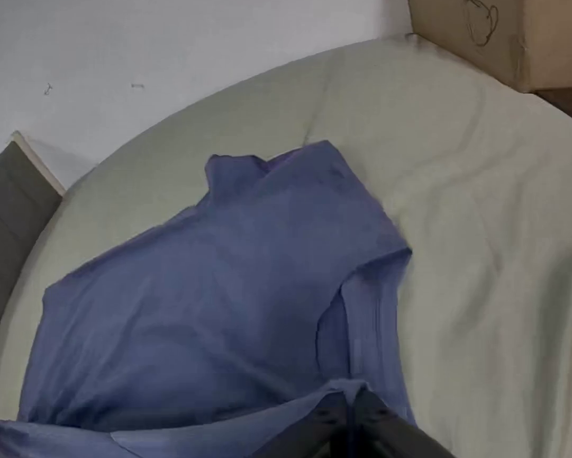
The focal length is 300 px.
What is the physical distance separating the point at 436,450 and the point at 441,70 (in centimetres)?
65.8

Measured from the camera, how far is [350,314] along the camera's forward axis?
0.22 meters

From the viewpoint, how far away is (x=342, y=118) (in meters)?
0.47

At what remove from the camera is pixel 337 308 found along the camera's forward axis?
236 mm

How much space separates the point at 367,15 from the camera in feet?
2.63

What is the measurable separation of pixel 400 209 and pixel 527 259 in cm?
13.5

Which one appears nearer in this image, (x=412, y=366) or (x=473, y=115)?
(x=412, y=366)

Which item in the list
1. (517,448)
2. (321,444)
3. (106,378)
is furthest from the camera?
(106,378)

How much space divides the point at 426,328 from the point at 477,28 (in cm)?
62.4

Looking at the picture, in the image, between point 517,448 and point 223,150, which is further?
point 223,150

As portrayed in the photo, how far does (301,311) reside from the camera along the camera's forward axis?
0.25m

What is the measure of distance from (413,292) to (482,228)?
0.313ft

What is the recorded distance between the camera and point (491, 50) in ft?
1.43

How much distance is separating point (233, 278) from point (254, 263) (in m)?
0.03

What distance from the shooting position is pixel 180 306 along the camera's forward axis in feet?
1.04

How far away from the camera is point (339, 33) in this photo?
33.39 inches

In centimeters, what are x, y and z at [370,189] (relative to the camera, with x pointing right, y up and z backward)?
(9.4, 4.6, -33.0)

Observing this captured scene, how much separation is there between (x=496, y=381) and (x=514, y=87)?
0.52 metres

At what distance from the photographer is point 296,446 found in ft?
0.22

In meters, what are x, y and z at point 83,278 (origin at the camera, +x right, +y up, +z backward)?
(-0.372, -0.074, -0.473)

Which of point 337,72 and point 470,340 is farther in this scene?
point 337,72

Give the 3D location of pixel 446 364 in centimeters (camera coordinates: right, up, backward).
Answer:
(11.2, -9.5, -17.6)

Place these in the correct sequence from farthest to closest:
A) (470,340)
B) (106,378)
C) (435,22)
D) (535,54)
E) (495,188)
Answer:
(435,22) → (535,54) → (106,378) → (495,188) → (470,340)
